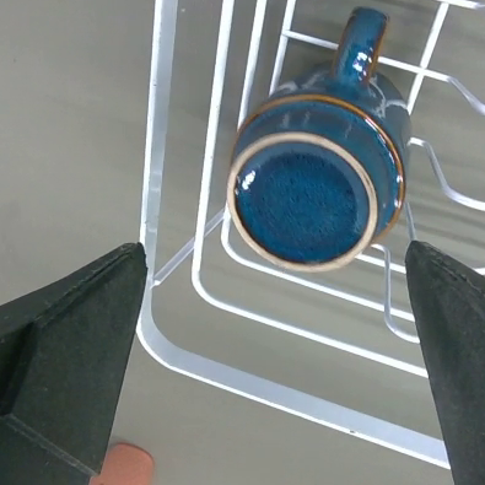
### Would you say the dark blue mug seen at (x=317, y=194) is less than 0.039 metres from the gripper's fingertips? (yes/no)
yes

